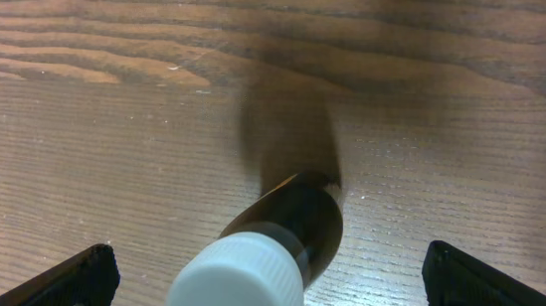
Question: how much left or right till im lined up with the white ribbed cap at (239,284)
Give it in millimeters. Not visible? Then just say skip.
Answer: 5 mm left

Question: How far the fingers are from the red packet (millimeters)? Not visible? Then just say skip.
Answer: skip

